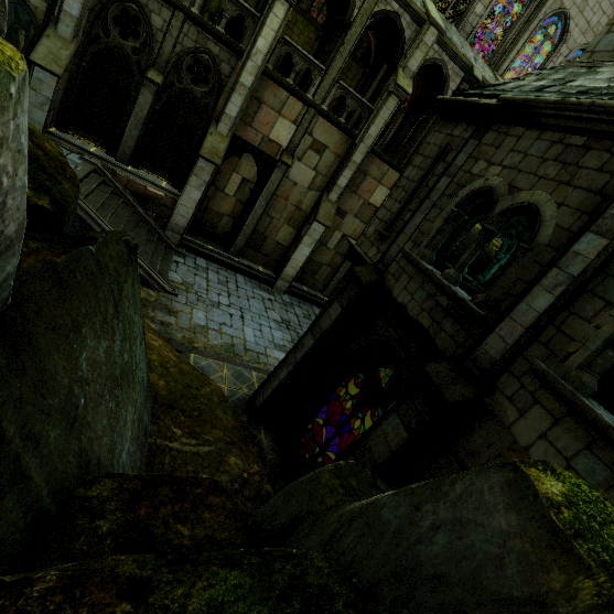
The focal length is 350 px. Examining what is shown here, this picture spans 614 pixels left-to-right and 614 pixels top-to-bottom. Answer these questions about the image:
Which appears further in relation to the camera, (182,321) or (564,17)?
(564,17)

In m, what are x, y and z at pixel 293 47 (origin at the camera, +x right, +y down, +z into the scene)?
(-0.55, -10.74, 14.21)

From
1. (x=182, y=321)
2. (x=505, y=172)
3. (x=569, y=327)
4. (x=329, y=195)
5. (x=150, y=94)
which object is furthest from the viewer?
(x=329, y=195)

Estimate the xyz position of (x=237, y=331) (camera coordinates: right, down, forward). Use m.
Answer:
(-2.71, 0.92, 13.80)

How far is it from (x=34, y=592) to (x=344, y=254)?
63.7 feet

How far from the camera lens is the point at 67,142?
13.6 m

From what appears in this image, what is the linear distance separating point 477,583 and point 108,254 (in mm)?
4189

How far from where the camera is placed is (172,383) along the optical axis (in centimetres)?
860

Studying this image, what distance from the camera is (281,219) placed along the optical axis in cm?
1816

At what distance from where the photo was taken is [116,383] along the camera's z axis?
3.80m

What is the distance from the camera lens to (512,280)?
552cm

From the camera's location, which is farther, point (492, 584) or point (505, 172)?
point (505, 172)

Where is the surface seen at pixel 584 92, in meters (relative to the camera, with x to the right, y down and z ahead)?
(4.83, -3.74, 5.97)

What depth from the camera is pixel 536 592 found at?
53.8 inches

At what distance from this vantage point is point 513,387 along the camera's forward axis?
498 centimetres

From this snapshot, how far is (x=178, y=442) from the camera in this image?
7574 mm

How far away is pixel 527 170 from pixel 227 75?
43.0 ft

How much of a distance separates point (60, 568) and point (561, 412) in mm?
5082

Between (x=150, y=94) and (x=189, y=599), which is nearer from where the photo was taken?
(x=189, y=599)

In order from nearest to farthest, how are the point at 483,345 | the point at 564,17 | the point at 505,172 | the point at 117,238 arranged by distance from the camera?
the point at 117,238 < the point at 483,345 < the point at 505,172 < the point at 564,17

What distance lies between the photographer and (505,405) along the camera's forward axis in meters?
4.99

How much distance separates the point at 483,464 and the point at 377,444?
162 centimetres

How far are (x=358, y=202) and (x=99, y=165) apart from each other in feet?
39.3
